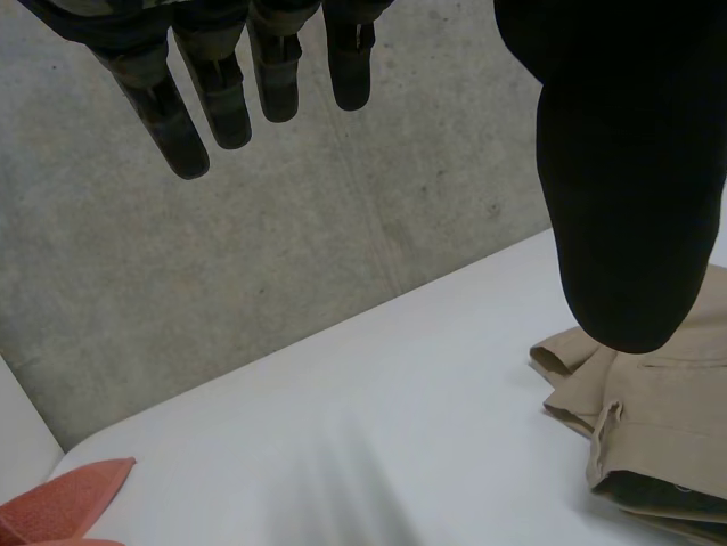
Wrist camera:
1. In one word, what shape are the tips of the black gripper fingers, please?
Rounded
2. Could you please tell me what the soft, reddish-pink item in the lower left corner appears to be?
A cloth or towel
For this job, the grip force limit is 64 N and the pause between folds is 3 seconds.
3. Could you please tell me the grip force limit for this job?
64 N
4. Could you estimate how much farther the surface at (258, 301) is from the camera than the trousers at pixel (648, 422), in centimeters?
43.6 cm
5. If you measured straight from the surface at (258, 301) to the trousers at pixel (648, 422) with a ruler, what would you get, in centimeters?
55.6 cm
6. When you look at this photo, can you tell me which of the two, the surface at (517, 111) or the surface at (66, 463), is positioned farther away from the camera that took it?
the surface at (517, 111)
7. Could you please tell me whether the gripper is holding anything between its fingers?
No, the gripper's fingers are empty.
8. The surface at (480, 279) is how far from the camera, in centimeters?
69.6 cm
